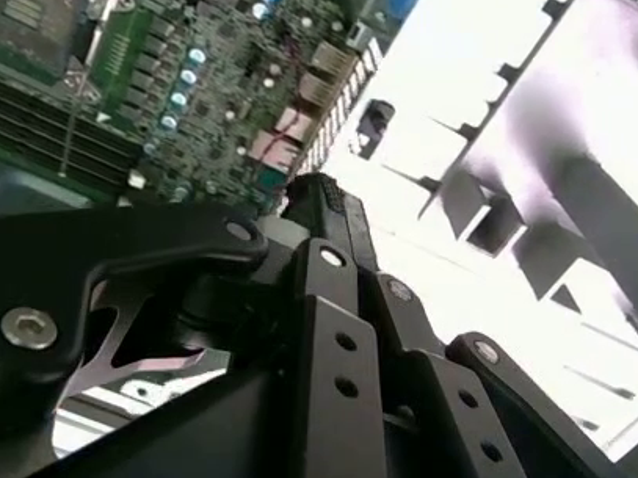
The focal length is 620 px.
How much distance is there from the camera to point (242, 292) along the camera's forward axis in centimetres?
11.1

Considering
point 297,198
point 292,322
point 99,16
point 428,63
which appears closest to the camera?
point 292,322

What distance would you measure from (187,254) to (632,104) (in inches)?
13.40

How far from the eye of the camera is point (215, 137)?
35.7 centimetres

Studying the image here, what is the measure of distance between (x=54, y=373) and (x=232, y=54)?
287 mm

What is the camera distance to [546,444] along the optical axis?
0.106 metres

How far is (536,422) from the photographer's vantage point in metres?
0.109

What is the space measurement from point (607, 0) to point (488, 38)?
62mm

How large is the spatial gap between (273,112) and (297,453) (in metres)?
0.296

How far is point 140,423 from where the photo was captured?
74 mm

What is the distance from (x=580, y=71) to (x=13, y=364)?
356mm

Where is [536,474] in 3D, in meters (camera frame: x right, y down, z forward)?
(0.036, 0.039, 0.105)

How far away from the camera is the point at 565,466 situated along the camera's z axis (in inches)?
4.03

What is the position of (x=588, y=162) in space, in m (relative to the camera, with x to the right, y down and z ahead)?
(0.160, -0.046, 0.381)

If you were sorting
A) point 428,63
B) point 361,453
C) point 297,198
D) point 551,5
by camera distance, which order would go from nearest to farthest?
point 361,453, point 297,198, point 428,63, point 551,5

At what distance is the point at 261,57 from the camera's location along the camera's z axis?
1.082 ft

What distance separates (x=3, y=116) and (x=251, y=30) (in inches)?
5.94

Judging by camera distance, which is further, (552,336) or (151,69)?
(552,336)

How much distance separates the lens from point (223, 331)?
112mm

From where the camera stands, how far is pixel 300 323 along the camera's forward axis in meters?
0.098

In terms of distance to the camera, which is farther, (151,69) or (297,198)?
(151,69)

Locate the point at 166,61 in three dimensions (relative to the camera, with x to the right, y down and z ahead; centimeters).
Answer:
(-8.2, -9.6, 33.3)

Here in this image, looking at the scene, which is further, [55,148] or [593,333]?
[593,333]
